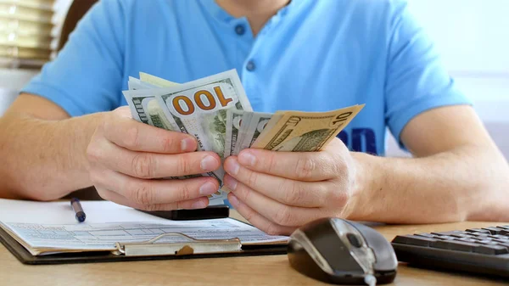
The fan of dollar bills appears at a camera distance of 73.2 cm.
